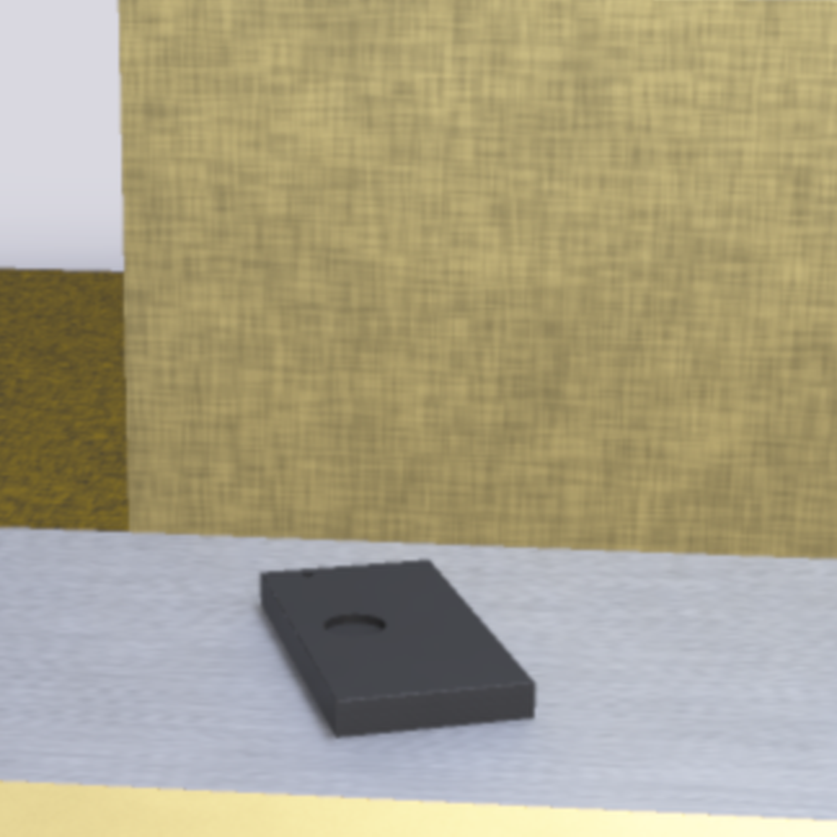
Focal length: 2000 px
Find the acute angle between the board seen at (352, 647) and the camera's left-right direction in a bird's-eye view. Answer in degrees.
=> 75 deg.
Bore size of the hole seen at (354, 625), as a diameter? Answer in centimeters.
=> 2.7 centimetres.
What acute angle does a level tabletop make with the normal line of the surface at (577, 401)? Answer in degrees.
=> 0 deg.
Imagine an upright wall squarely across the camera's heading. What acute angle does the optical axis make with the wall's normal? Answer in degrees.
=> 15 deg.
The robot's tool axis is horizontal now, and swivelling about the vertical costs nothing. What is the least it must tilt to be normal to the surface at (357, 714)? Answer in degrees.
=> 1 deg.
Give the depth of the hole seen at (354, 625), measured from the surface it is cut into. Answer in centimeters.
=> 0.4 centimetres.
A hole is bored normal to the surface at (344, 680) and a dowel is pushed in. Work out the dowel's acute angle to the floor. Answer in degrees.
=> 89 deg.
